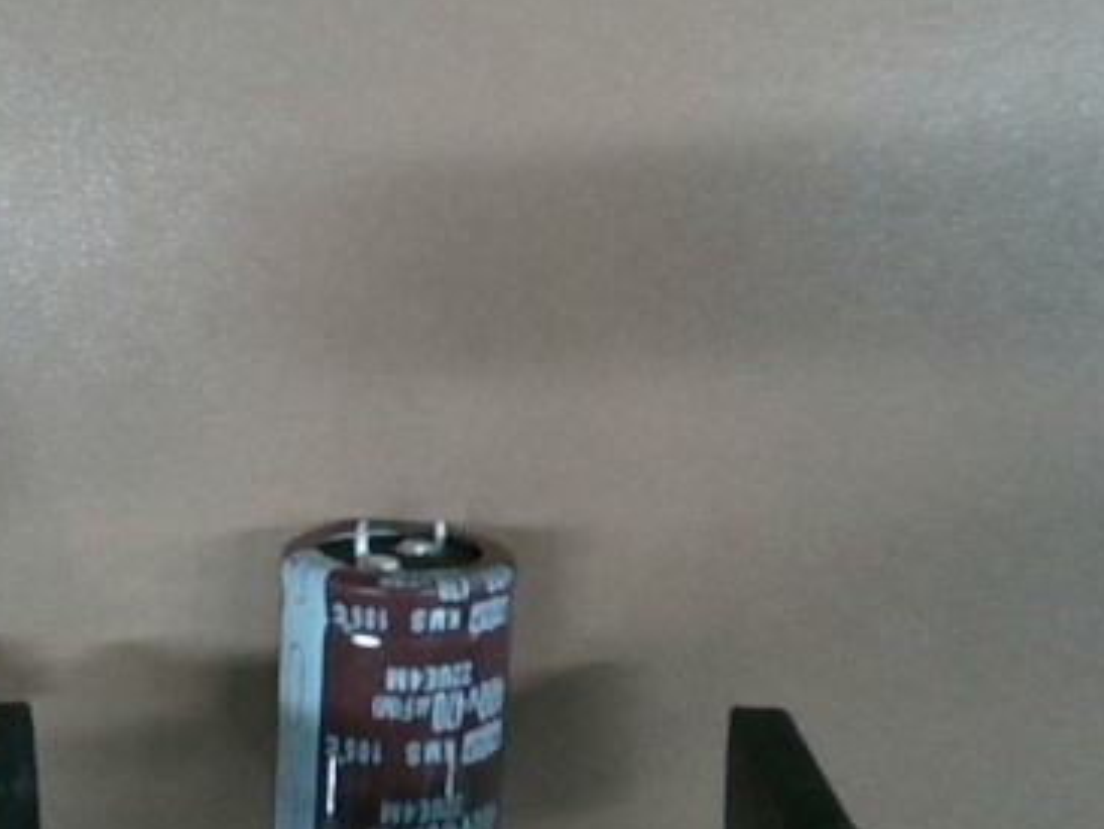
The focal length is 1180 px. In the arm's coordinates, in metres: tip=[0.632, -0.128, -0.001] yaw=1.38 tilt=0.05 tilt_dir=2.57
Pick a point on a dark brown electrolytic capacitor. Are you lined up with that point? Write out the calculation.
Dark brown electrolytic capacitor: at (394, 742)
Spot straight below the gripper: (380, 770)
Gap right in the picture: about 0.003 m
Gap up in the picture: about 0.014 m
Picture right, in the arm's axes = (cos(yaw), sin(yaw)) = (cos(1.38), sin(1.38)) = (0.190, 0.982)
Picture up, in the arm's axes = (-sin(yaw), cos(yaw)) = (-0.982, 0.190)
Move = gap right * picture right + gap up * picture up = 0.003 * (0.190, 0.982) + 0.014 * (-0.982, 0.190) = (-0.013, 0.006) m
Goal = tip + move = (0.632, -0.128) + (-0.013, 0.006) = (0.619, -0.122) m
Distance to move = sqrt((-0.013)^2 + 0.006^2) = 0.014 m
Lined up (within 0.02 m)? 0.014 < 0.02, so yes
